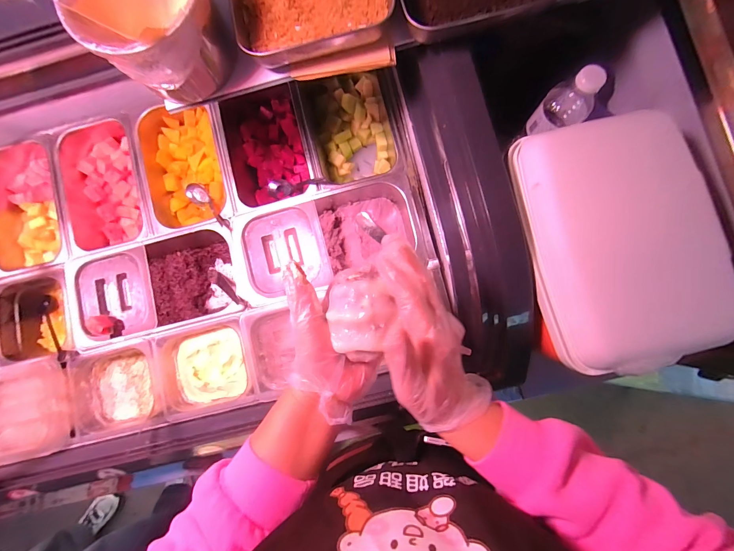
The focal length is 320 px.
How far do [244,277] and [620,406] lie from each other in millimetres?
1687

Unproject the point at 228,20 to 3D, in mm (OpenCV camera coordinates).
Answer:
(-178, -327, 408)

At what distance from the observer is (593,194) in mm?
389

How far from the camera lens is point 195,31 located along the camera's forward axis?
13.89 inches

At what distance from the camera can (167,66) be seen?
0.354m

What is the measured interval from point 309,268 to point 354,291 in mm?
284

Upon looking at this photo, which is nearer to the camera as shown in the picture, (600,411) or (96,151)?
(96,151)

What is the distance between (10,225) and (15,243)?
38 millimetres

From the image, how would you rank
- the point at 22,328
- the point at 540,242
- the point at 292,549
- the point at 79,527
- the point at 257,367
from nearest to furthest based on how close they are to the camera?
1. the point at 292,549
2. the point at 540,242
3. the point at 257,367
4. the point at 22,328
5. the point at 79,527

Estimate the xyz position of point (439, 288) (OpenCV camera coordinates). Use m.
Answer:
(0.124, 0.022, 0.539)

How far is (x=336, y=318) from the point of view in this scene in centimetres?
30.6

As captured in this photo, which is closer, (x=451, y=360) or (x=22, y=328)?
(x=451, y=360)

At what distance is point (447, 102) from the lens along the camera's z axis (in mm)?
424

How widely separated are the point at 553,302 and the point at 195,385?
603 millimetres

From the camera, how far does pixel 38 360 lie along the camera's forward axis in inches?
22.12

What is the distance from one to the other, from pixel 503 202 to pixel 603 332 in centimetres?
20.0

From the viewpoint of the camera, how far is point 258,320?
0.560m

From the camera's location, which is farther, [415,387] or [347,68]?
[347,68]

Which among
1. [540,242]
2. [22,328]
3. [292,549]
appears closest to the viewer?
[292,549]

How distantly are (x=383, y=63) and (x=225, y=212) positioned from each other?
38.0 cm

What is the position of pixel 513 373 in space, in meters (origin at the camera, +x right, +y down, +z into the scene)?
(0.228, 0.153, 0.493)

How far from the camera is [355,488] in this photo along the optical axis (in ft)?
0.906

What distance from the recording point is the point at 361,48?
1.344 feet
